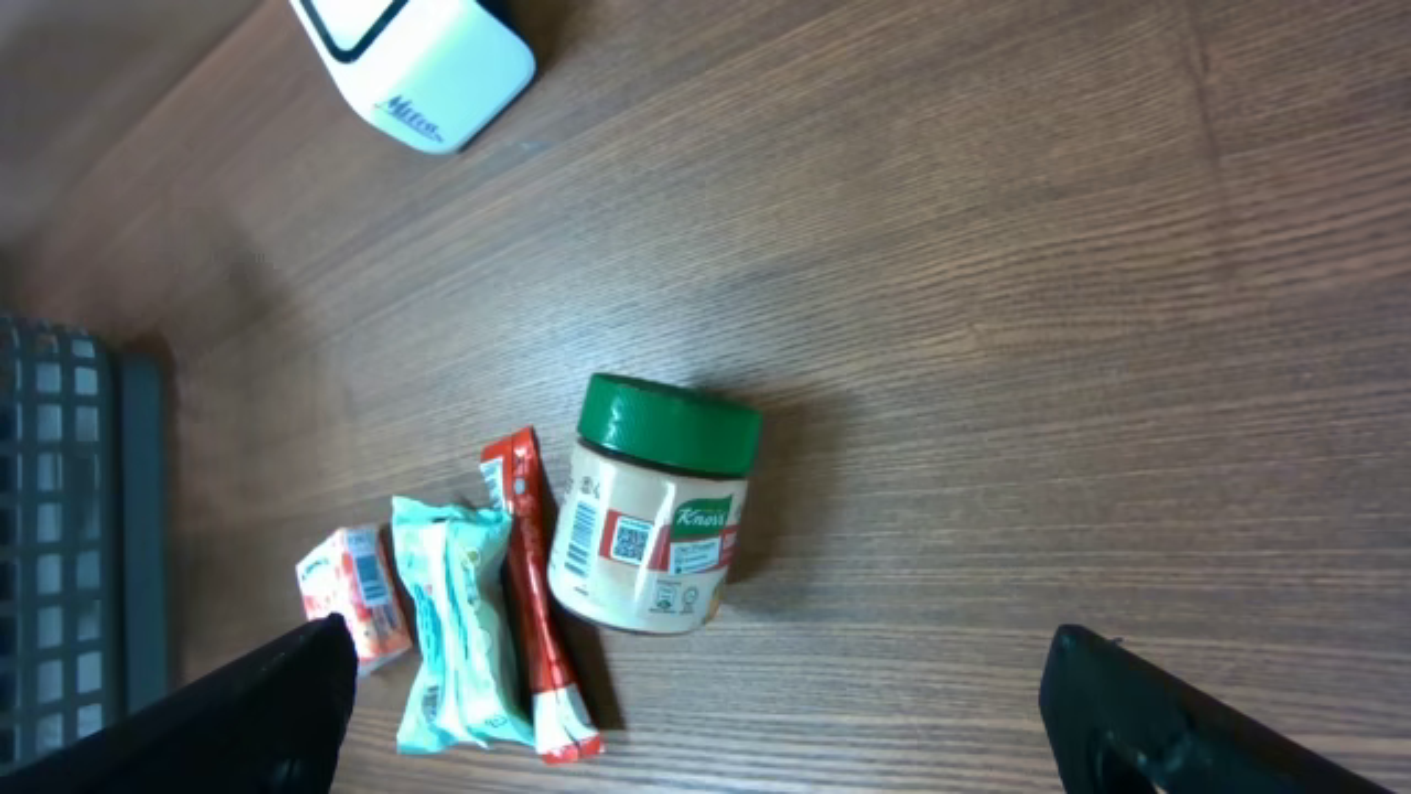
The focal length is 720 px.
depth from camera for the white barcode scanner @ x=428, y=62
I'd say 0.341 m.
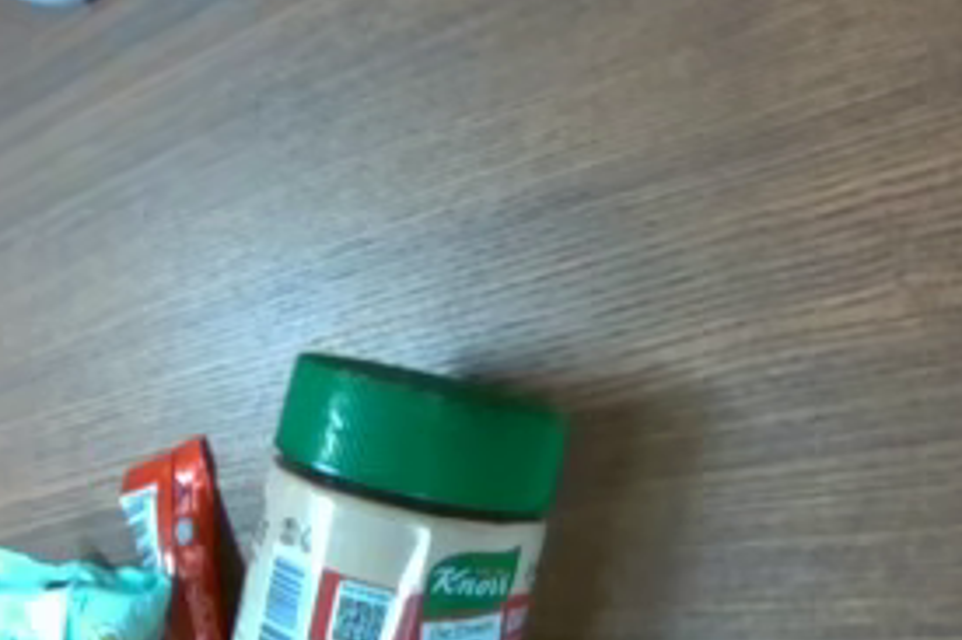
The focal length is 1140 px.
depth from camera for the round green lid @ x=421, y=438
I'd say 0.239 m.
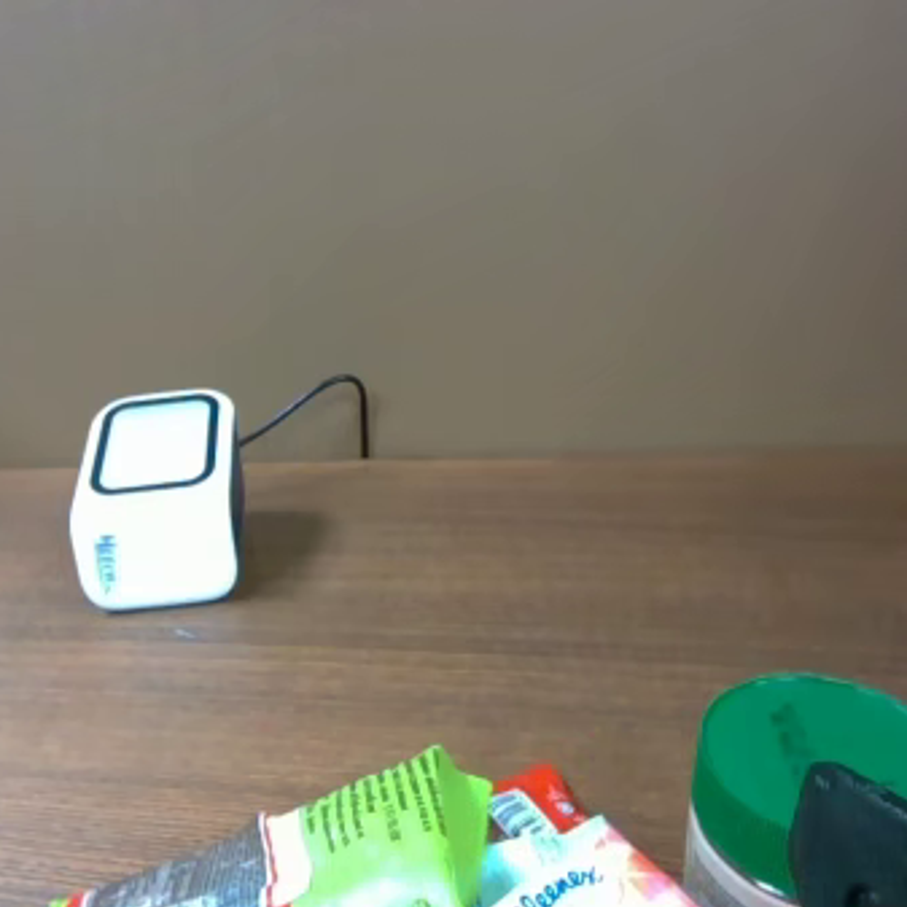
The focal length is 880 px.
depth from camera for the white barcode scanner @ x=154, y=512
I'd say 0.470 m.
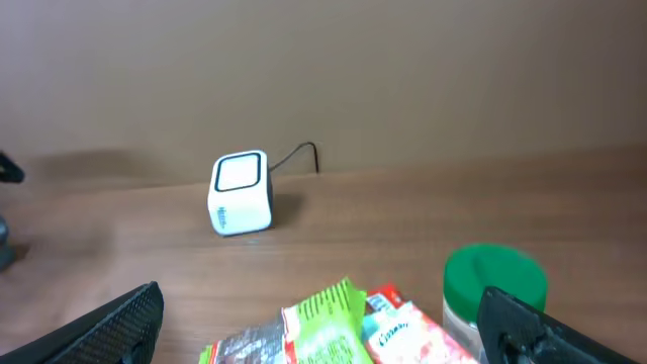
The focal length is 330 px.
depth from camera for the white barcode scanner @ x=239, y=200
I'd say 0.471 m.
